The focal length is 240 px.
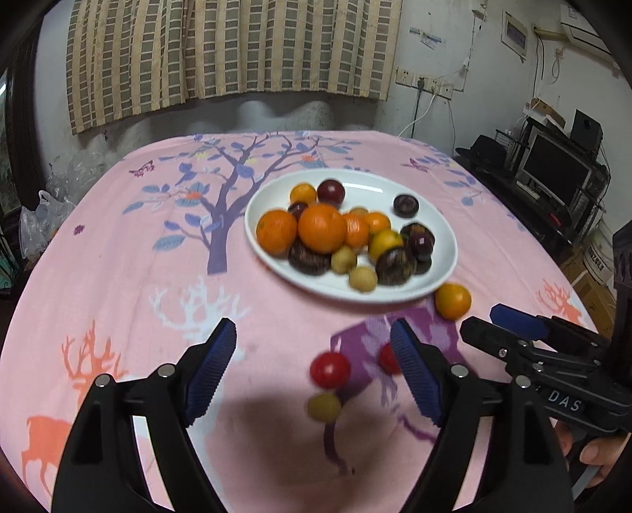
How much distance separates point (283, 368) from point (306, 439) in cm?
5.9

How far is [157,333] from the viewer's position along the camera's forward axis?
181 mm

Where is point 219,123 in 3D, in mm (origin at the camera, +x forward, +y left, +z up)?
(852, 392, 574)

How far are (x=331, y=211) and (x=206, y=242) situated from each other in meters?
0.16

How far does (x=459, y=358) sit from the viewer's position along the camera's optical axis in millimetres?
186

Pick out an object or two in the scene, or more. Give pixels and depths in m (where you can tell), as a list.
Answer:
- white oval plate [367, 185]: 0.363 m
- small yellow-green fruit [324, 407]: 0.143 m
- pink cloth [118, 276]: 0.213 m
- checked curtain [229, 51]
- black hat [488, 152]: 0.867 m

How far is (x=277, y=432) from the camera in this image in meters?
0.14

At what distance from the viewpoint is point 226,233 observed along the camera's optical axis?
28.3cm

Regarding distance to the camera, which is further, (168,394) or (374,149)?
(374,149)

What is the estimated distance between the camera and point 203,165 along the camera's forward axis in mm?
412

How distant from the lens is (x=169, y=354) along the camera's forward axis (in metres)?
0.17

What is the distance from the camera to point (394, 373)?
172mm

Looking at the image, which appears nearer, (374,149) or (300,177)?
(300,177)

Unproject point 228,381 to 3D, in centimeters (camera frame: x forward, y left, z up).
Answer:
(16.3, 6.5, -9.4)

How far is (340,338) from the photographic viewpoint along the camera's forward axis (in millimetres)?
197

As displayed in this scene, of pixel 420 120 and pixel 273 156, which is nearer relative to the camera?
pixel 273 156

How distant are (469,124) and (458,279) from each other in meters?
1.26

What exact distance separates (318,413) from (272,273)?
14.1cm
